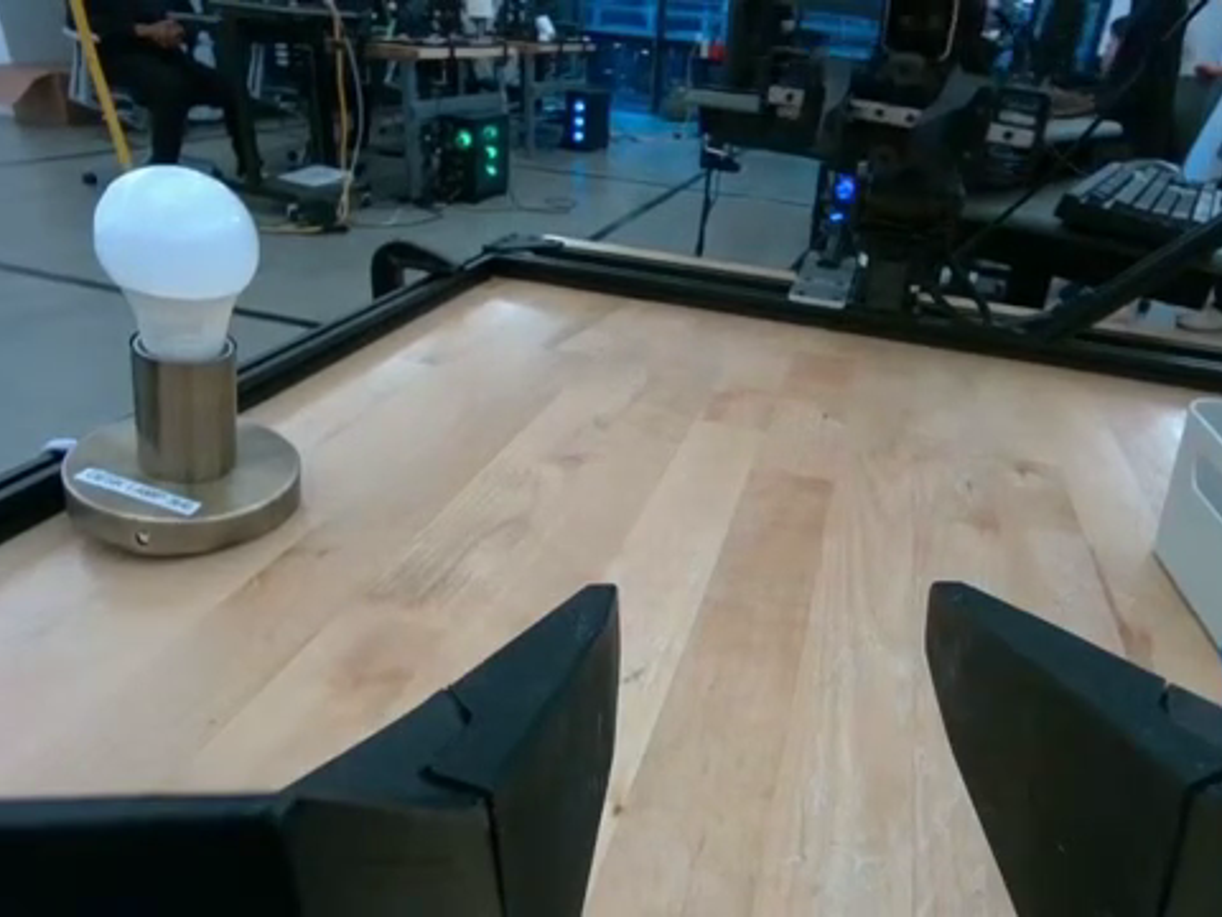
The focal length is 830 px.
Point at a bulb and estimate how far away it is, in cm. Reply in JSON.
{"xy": [174, 230], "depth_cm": 32.1}
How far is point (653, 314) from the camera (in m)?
0.733
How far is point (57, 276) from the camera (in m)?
3.178
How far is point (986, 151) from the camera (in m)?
0.520
